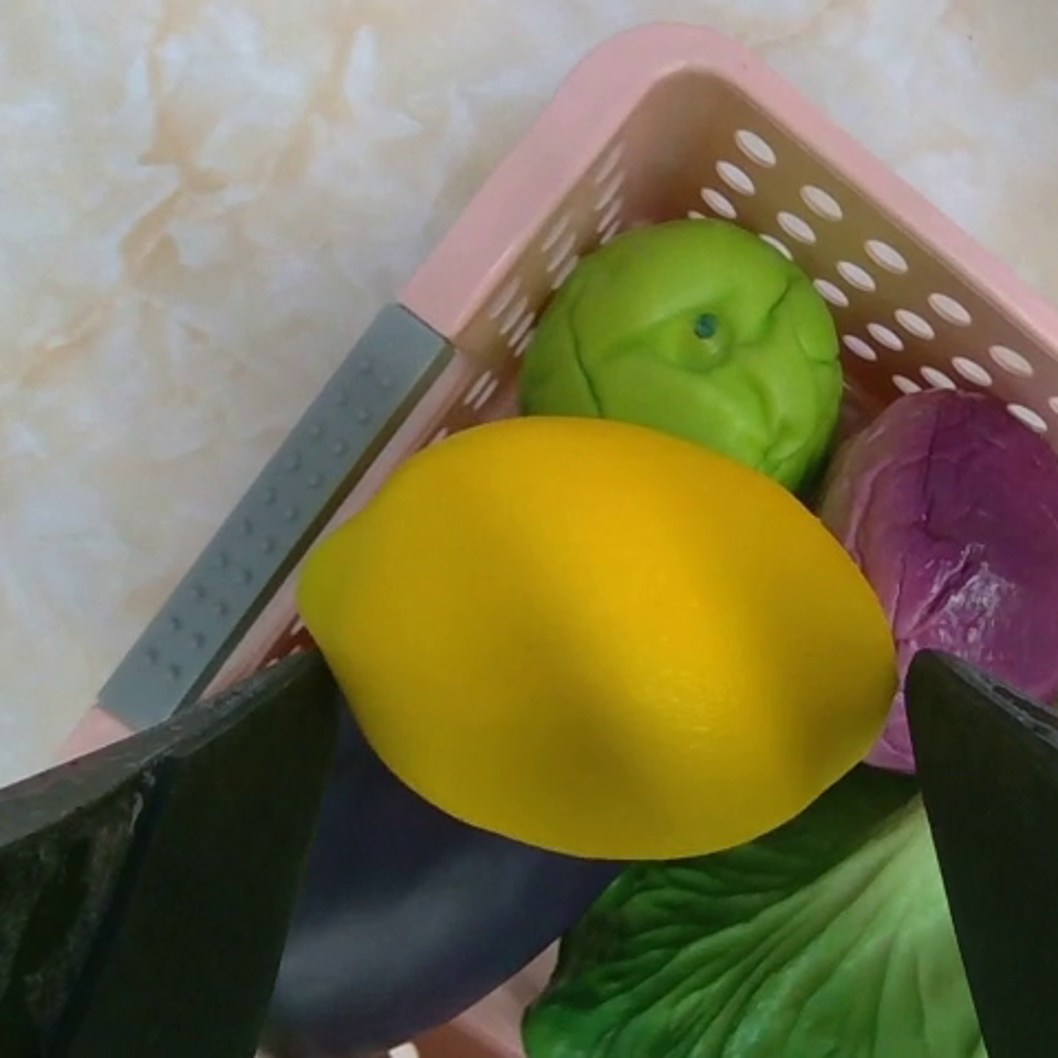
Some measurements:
direction to move the leafy green lettuce to reach the yellow toy lemon, left or right: left
the leafy green lettuce is the destination; in depth from the camera, the yellow toy lemon goes farther
For the yellow toy lemon to get to the dark eggplant, it must be dragged across the image to the left.
The way the dark eggplant must go, vertically in the frame, to land at the pink basket at (675, 133) is up.
